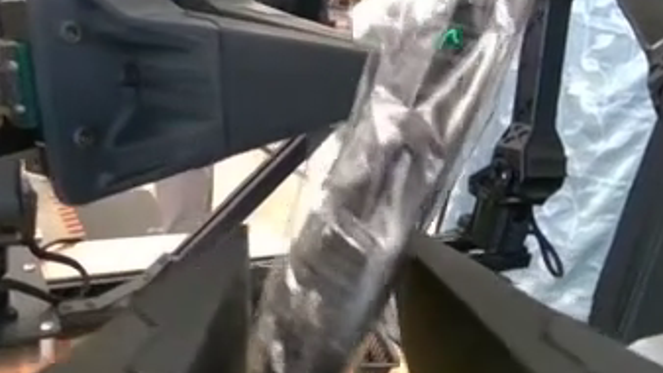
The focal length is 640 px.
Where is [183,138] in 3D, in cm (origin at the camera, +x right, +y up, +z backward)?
(-3.3, 1.1, -13.8)

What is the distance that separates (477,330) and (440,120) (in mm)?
30

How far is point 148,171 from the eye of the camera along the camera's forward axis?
0.143 metres

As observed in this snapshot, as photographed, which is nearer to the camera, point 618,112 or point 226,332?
point 226,332

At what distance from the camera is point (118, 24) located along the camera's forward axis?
0.426ft

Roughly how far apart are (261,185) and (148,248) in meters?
0.161

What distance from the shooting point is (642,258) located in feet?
6.913

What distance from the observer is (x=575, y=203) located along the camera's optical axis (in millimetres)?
2313

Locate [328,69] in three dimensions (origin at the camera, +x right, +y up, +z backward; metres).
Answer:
(-0.001, 0.024, -0.132)

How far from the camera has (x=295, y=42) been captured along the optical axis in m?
0.131

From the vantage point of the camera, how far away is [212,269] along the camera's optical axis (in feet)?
0.284

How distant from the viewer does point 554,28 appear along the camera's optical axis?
0.740 m

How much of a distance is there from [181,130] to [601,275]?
7.635ft

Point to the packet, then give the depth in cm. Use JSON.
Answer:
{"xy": [367, 191], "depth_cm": 9.2}

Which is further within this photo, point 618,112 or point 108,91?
point 618,112

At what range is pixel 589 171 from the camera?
7.390 ft

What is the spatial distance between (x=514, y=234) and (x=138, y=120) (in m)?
0.773

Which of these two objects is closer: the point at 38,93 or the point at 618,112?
the point at 38,93
